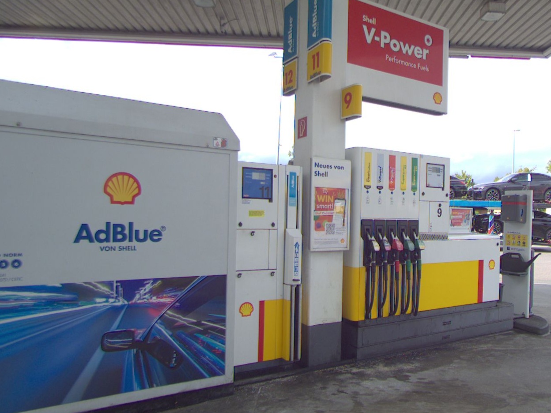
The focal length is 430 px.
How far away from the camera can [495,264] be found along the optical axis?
549 centimetres

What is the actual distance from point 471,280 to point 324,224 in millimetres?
2266

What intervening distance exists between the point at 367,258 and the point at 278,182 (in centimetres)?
122

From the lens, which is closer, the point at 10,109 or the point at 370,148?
the point at 10,109

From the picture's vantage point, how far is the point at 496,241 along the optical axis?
5.41 m

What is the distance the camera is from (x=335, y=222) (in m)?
4.25

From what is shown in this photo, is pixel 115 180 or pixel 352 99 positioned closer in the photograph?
pixel 115 180

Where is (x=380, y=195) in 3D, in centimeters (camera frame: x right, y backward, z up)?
(112, -452, 11)

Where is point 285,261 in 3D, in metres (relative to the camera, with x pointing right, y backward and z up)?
(0.10, -3.96, -0.48)

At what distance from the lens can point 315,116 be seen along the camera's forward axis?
13.8ft

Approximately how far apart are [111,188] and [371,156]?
2.48 meters

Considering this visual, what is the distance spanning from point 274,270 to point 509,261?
371 centimetres

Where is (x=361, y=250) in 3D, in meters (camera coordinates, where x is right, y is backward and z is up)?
(0.89, -4.41, -0.44)

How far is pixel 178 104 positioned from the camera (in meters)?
3.56

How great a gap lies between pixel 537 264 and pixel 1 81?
47.6 feet

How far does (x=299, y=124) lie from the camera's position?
4348mm

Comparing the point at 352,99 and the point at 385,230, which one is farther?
the point at 385,230

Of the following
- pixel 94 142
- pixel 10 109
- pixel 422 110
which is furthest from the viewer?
pixel 422 110

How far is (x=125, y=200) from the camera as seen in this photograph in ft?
10.9

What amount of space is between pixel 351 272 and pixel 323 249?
388mm

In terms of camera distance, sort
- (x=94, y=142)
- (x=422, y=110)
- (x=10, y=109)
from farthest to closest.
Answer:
(x=422, y=110) → (x=94, y=142) → (x=10, y=109)

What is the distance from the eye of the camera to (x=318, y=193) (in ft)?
13.7

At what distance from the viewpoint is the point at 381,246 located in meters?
4.27
